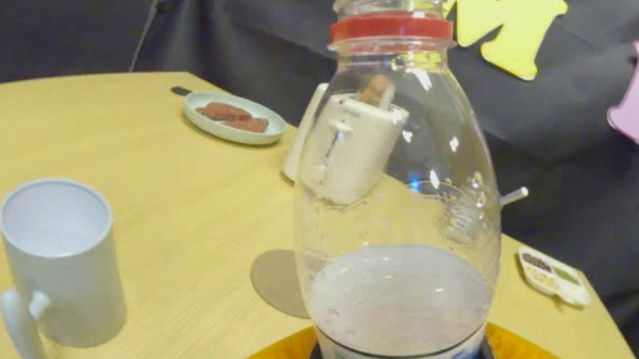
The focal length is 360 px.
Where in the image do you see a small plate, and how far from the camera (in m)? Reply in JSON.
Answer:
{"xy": [234, 117], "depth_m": 0.681}

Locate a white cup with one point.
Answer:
[58,260]

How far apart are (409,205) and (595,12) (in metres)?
0.951

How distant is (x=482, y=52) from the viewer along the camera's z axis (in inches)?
27.72

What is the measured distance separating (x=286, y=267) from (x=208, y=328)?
0.118 meters

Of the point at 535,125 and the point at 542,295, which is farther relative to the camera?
the point at 535,125

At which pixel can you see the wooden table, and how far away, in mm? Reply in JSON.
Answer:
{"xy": [171, 201], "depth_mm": 396}

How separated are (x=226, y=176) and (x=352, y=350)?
0.420 m

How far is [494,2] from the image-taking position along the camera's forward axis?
675mm

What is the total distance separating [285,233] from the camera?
0.404 m

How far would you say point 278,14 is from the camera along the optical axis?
2.794ft

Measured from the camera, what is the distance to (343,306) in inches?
3.66

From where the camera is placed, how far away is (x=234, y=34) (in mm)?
901

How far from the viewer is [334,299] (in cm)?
9.4

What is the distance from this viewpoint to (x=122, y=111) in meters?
0.585

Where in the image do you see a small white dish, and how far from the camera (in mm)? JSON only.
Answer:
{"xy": [553, 274], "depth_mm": 493}

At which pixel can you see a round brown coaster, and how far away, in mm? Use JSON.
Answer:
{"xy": [278, 281], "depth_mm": 323}

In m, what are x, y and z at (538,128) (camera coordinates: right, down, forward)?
(0.484, -0.139, 0.682)

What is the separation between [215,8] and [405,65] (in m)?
1.043

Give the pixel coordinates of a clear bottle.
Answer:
[398, 222]

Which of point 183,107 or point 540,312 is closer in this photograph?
point 540,312

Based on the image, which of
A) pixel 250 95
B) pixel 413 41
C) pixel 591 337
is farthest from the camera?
pixel 250 95

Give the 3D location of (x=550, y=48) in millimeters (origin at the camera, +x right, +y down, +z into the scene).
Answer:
(515, -365, 647)
